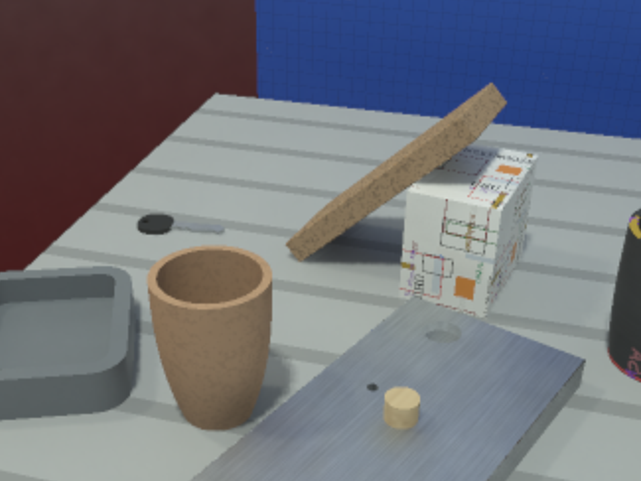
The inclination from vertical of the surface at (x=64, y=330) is 90°.
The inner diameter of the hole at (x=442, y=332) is 17 millimeters.
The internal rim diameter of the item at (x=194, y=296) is 41 millimeters.
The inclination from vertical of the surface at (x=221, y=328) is 1°.
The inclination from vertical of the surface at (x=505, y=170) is 90°.
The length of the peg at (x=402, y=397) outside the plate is 10 millimeters.
